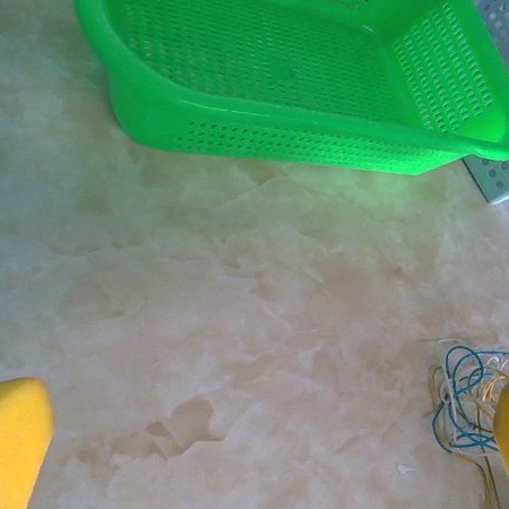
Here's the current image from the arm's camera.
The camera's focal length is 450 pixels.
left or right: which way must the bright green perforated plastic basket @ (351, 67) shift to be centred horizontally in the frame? Left
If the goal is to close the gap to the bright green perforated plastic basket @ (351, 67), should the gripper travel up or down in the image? Up
